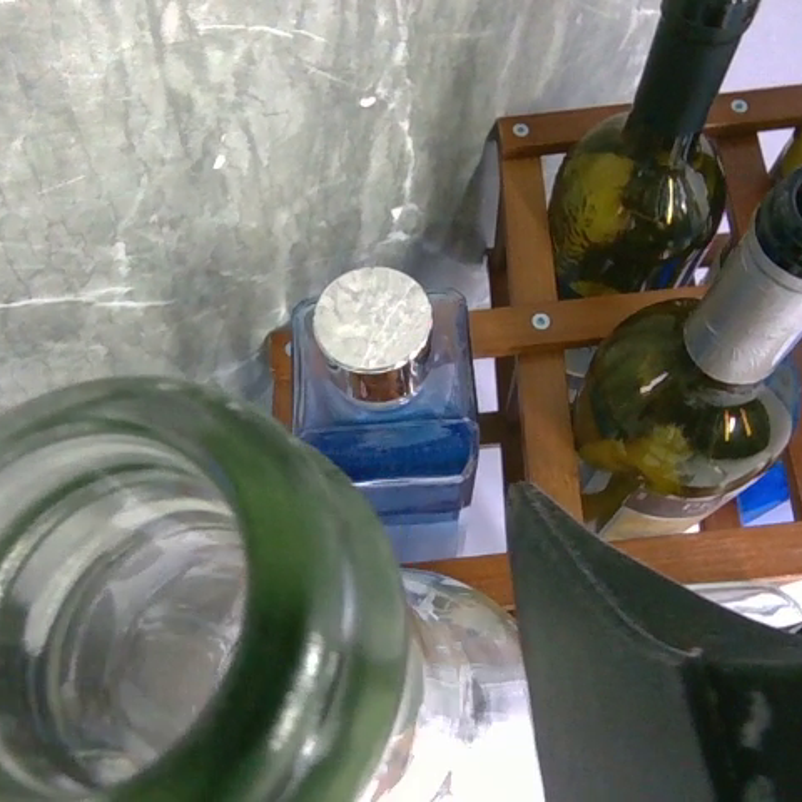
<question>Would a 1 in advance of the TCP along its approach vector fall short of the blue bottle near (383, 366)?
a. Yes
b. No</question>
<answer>a.</answer>
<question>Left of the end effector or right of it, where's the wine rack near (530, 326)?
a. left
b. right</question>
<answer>b.</answer>
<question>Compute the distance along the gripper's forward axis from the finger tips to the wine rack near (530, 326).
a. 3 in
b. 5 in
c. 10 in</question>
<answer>b.</answer>
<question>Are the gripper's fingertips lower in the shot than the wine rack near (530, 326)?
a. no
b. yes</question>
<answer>b.</answer>
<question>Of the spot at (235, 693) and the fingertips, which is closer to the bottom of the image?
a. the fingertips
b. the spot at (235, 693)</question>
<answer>b.</answer>
